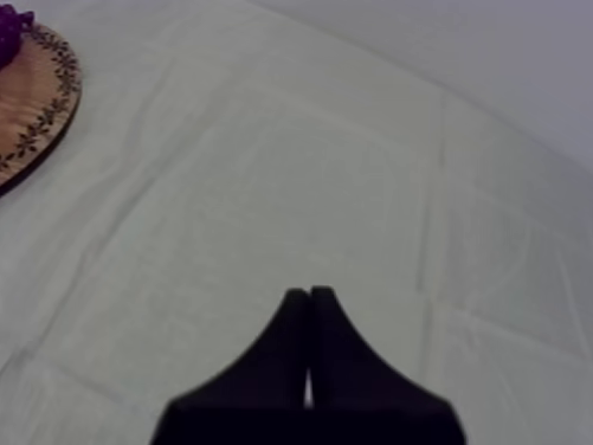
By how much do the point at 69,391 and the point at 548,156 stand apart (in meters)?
0.610

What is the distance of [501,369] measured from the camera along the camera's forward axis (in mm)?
305

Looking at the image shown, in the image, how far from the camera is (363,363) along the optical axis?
0.237ft

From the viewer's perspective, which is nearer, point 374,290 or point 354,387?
point 354,387

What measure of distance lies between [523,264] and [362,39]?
372 mm

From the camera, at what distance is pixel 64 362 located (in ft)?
0.807

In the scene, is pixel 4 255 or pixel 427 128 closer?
pixel 4 255

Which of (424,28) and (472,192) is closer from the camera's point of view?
(472,192)

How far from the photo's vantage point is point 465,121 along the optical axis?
0.549 metres

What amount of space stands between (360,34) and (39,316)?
0.522 m

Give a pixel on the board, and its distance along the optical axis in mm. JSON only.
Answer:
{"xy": [1, 117], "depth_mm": 367}

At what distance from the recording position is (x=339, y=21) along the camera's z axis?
0.589m

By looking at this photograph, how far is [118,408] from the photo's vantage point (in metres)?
0.235

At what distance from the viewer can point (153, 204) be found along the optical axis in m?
0.344

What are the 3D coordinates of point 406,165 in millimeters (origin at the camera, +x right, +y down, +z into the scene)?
(110, -58, 450)

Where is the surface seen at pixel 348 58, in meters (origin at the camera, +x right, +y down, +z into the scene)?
(0.065, -0.212, 0.566)

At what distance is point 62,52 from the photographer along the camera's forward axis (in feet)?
1.419

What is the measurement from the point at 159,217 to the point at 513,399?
0.965ft
